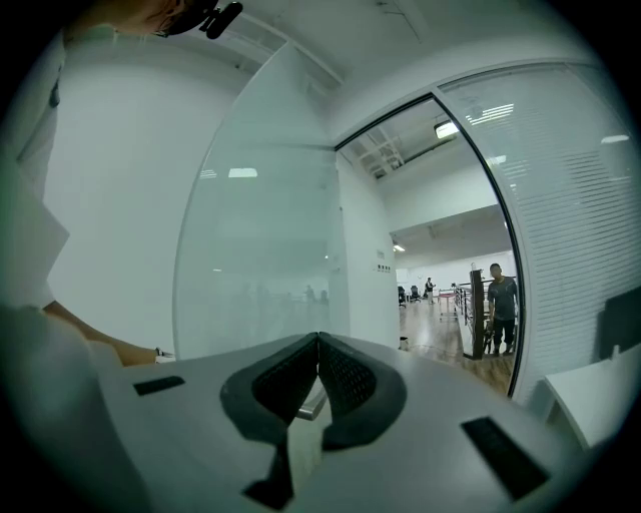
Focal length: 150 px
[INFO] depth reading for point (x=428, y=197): 1.46 m.
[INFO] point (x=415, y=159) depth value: 1.66 m.
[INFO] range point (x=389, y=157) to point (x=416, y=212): 0.93 m.
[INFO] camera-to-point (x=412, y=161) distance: 1.69 m.
